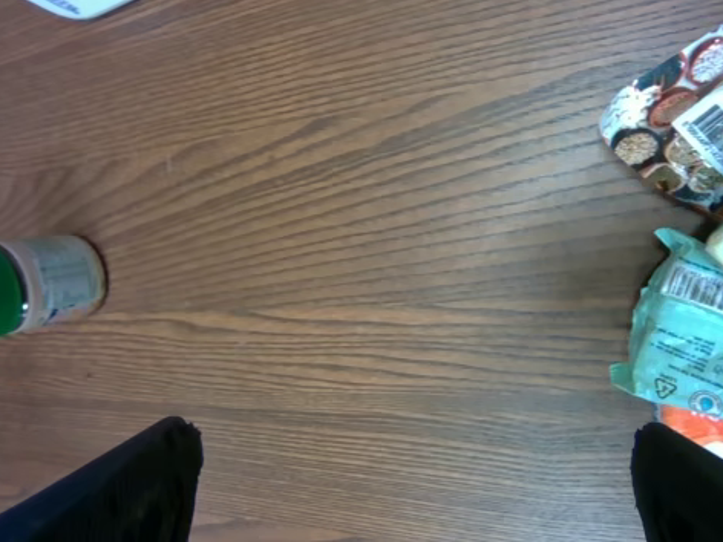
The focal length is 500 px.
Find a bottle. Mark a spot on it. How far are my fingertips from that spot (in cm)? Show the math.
Where the fingertips would meet: pixel (425, 446), depth ≈ 9.5 cm
Bottle: pixel (26, 284), depth ≈ 33.4 cm
Forward = object depth - fingertip depth = 33.4 - 9.5 = 23.9 cm
Right of the fingertips ≈ -27.1 cm
Down from the fingertips ≈ -2.1 cm
Total distance = sqrt(forward^2 + right^2 + down^2) = sqrt(23.9^2 + (-27.1)^2 + (-2.1)^2) = 36.2 cm
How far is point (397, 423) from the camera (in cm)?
31.8
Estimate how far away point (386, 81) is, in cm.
29.0
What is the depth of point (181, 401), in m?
0.381
